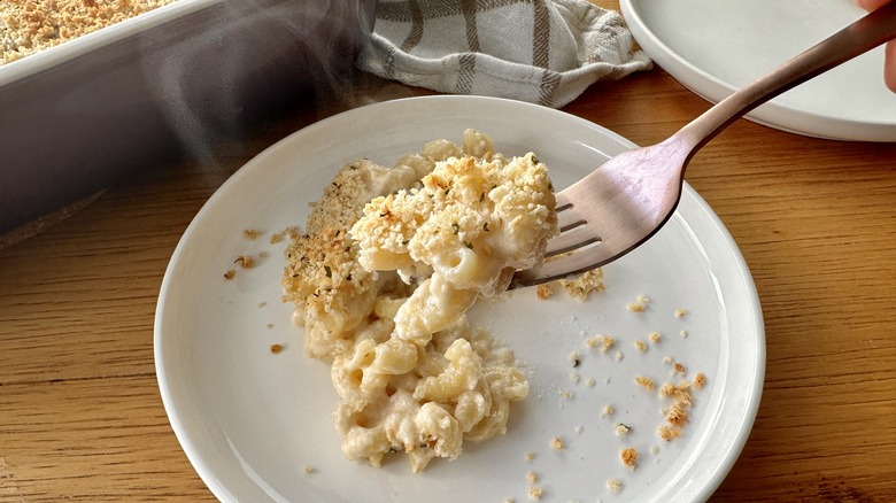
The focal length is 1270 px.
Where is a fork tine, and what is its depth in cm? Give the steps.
Location: (565, 265)
Endpoints: (514, 281), (617, 253)
Apparent span = √((617 - 514)² + (281 - 253)²) = 107 px
Actual span ≈ 3.9 cm
Depth = focal length · actual span / apparent span = 1270 · 3.9 / 107 = 46.3 cm
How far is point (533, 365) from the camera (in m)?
0.472
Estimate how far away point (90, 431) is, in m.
0.462
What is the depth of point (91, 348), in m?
0.487
